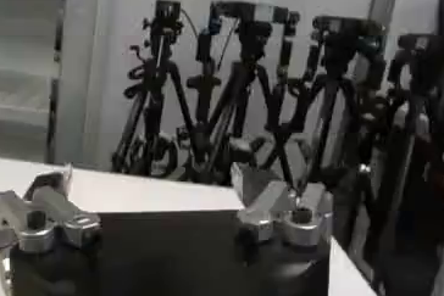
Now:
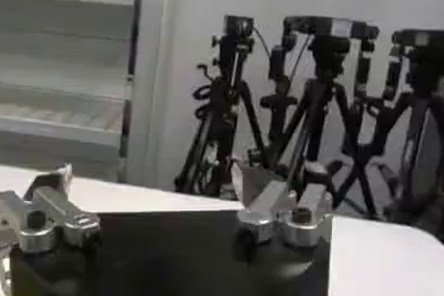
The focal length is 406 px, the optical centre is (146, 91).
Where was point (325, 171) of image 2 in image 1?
[248, 147]
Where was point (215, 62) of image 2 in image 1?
[146, 44]
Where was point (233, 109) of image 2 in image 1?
[162, 89]
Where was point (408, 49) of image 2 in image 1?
[325, 34]
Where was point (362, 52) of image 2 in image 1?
[285, 36]
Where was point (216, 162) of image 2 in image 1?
[145, 139]
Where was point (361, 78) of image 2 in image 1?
[284, 60]
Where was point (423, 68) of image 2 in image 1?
[336, 52]
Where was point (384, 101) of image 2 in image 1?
[305, 82]
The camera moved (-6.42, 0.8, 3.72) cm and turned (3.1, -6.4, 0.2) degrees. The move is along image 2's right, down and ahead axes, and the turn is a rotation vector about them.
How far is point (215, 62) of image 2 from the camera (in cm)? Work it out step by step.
Match in image 1: (146, 44)
Lens distortion: small
With the camera's turn undone = (146, 44) rotated by (-3.1, 6.4, -0.2) degrees = (191, 66)
Disparity in x = 191 - 215 = -24 px
Pixels from centre = 191 - 146 = 45 px
Depth = (focal length · move right - pixels from centre · move ahead) / disparity = (406 · (-6.42) - 45 · 3.72) / (-24) = (-2606.52 - 167.4) / (-24) = -2773.92 / (-24) = 115.6 cm
